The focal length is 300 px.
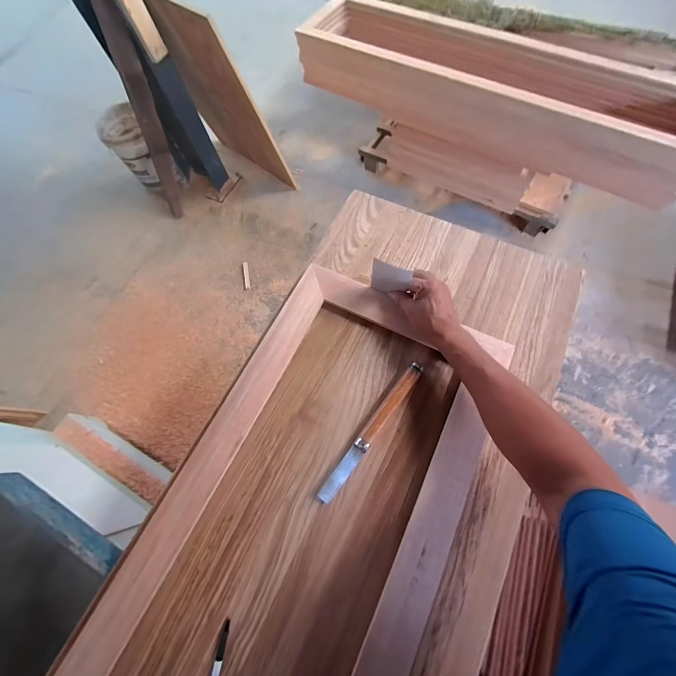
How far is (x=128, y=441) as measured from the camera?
1298 millimetres

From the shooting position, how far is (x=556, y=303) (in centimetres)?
54.4

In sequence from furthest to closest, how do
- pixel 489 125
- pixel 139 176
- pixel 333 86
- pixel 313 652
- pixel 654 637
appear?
pixel 139 176 > pixel 333 86 > pixel 489 125 > pixel 313 652 > pixel 654 637

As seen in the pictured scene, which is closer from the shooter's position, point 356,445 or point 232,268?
point 356,445

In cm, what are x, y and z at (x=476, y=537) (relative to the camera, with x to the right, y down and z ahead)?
(19.9, 28.7, 42.8)

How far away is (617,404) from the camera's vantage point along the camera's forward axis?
1297 millimetres

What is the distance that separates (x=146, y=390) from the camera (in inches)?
56.16

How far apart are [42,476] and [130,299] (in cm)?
96.9

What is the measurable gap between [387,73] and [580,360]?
1.571 meters

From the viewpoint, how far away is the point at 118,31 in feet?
3.718

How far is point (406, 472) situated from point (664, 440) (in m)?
1.488

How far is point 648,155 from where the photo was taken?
41.52 inches

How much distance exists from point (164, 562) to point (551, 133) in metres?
1.772

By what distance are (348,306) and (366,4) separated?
184.1 centimetres

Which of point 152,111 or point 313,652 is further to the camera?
point 152,111

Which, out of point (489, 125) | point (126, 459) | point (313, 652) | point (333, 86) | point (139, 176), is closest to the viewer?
point (313, 652)

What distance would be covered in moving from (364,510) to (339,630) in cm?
14.8

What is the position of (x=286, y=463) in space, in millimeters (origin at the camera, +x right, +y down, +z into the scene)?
(-82, 201, 475)

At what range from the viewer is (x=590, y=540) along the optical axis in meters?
0.279

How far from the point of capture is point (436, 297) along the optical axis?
45.8cm

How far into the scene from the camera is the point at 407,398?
49.4 centimetres

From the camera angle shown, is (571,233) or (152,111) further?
(571,233)

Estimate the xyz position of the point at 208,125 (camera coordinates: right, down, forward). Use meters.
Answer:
(-0.774, -1.266, 1.770)
